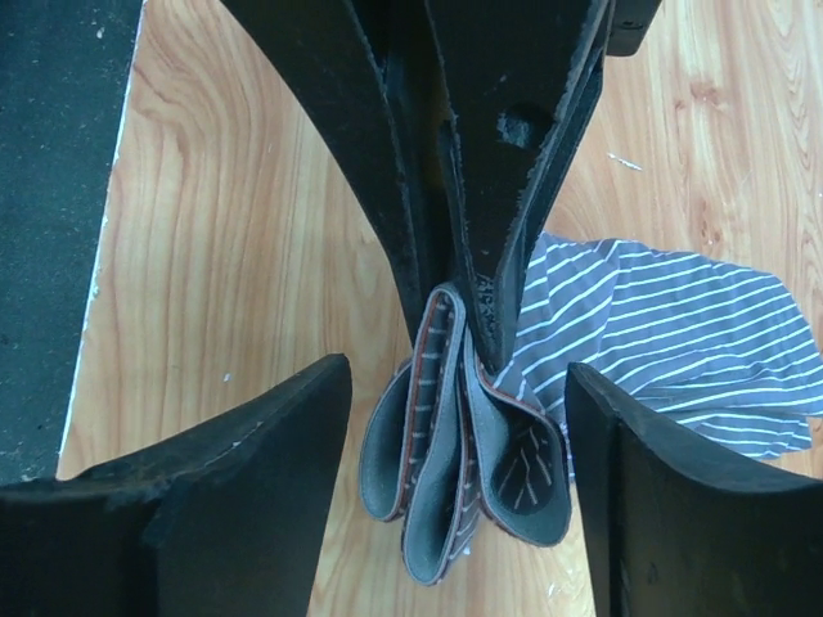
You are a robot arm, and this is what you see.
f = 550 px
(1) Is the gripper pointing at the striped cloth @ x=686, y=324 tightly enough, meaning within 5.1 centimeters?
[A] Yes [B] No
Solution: B
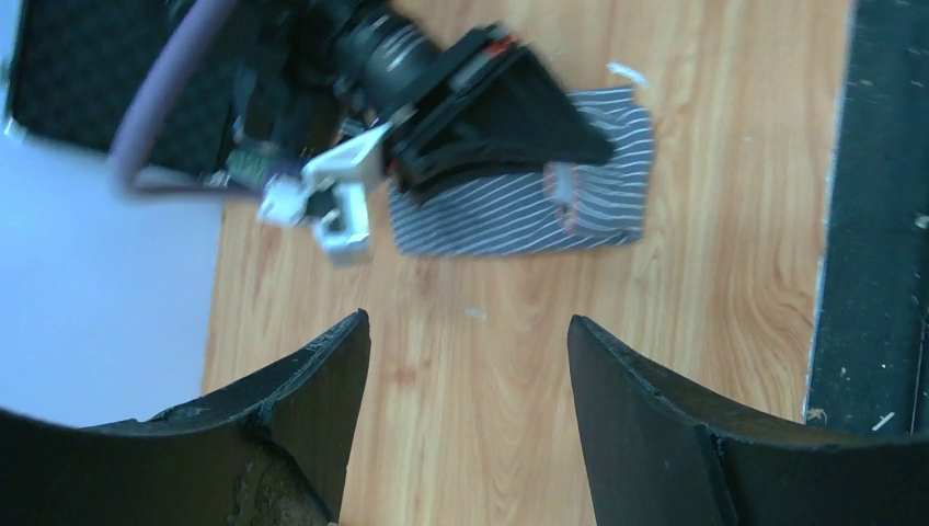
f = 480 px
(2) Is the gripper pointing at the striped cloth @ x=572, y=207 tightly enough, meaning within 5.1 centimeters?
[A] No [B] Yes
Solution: A
